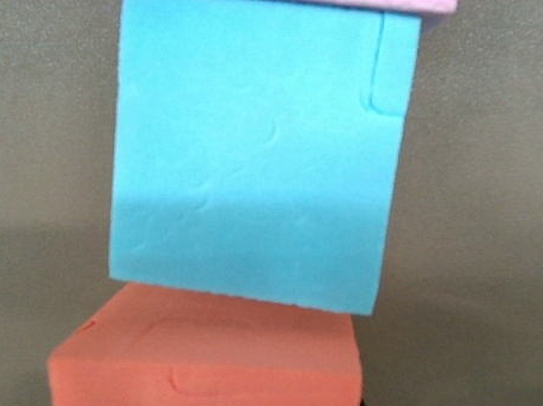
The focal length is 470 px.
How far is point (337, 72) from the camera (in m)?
0.090
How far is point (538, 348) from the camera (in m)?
0.155
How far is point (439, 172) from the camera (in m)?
0.147
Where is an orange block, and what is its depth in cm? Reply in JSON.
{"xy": [207, 392], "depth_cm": 9.0}
